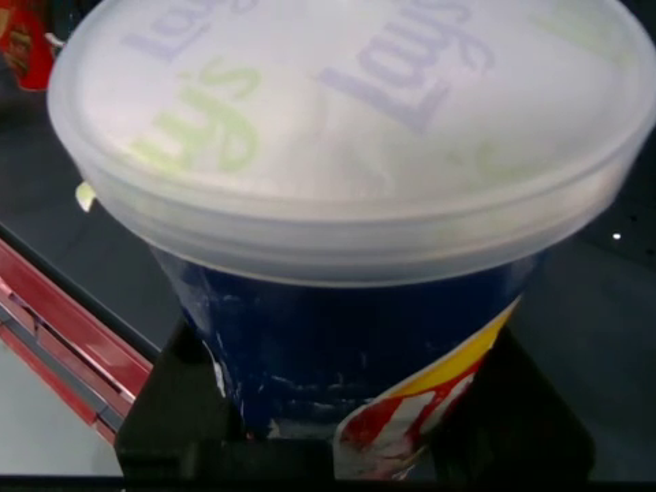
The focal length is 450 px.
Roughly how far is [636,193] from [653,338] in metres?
0.103

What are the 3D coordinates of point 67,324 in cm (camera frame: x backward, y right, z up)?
(-31.8, -19.5, -5.9)

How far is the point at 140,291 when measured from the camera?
318 mm

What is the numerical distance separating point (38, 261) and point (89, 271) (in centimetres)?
4.5

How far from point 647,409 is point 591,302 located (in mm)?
77

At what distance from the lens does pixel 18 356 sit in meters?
1.172

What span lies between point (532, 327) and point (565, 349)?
0.023 metres

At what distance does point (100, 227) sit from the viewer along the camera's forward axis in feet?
1.172

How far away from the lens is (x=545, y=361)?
30.0 centimetres

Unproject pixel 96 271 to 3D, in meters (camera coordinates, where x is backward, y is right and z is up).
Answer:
(-0.328, -0.178, -0.020)

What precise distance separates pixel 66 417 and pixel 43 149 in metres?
0.933

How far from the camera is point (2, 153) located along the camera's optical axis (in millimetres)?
411

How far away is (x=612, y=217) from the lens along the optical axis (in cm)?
36.1

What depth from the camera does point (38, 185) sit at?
0.386 m

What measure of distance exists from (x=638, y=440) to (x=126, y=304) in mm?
333

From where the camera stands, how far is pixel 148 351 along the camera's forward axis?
28.9 cm

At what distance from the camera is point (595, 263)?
36.5 centimetres

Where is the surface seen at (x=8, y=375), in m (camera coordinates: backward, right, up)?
(-1.144, -0.873, -0.354)
